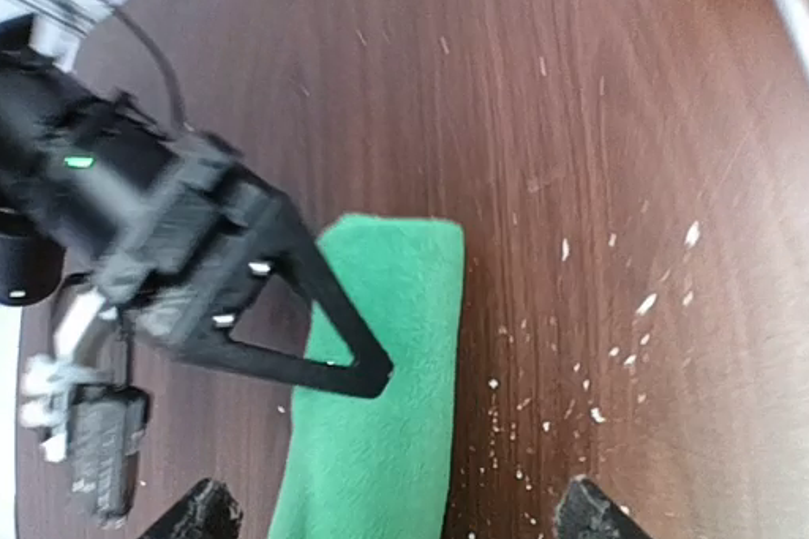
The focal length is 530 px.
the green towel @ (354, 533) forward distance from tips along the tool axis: 4 cm
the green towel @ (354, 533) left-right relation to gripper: left
